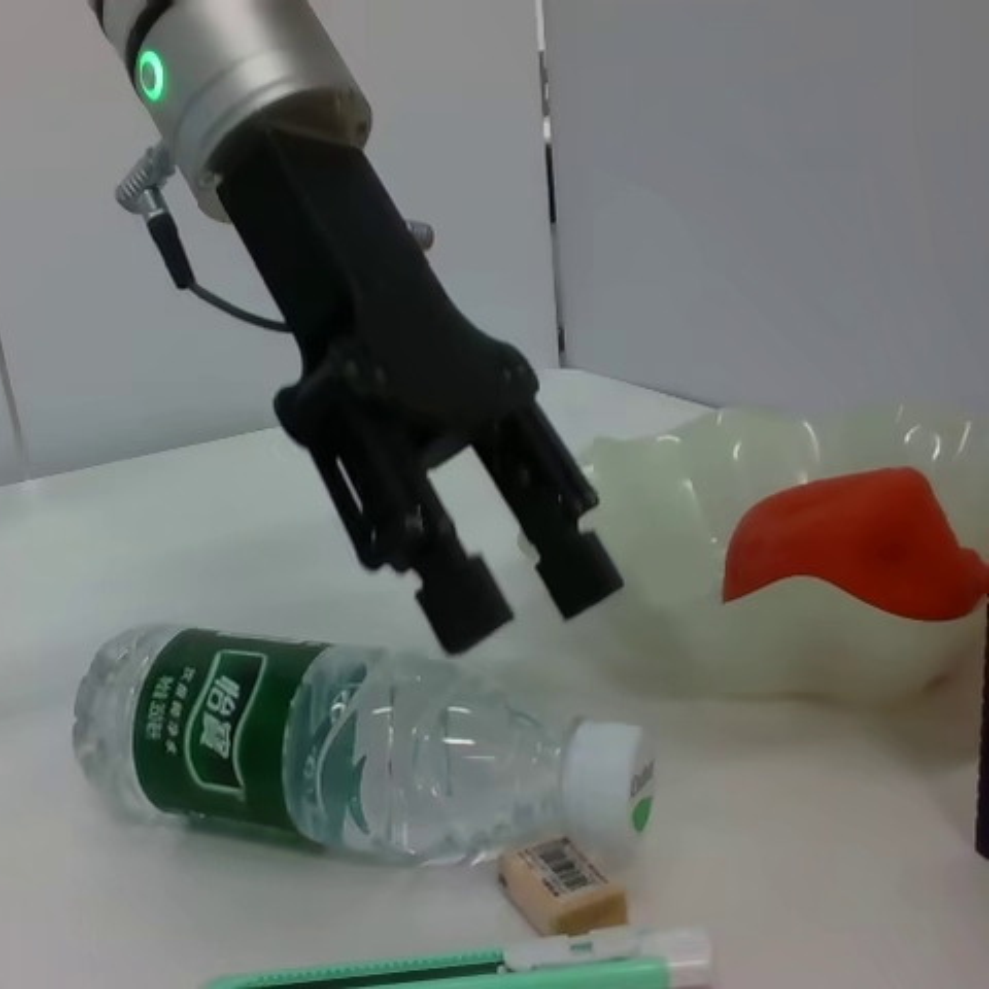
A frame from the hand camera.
Q: If the length of the bottle at <330, 742> is found by multiplying the length of the eraser by some factor, would a factor smaller than 1 be wrong?
A: Yes.
Q: Which side of the bottle at <330, 742>, right or left in the camera view, faces away from the eraser?
A: Left.
Q: Could a hand that only just wraps around the eraser manage to wrap around the bottle at <330, 742>?
A: No.
Q: If the wrist camera were aimed at the bottle at <330, 742>, which way should it pan to aim at the eraser, right or left?
A: Right.
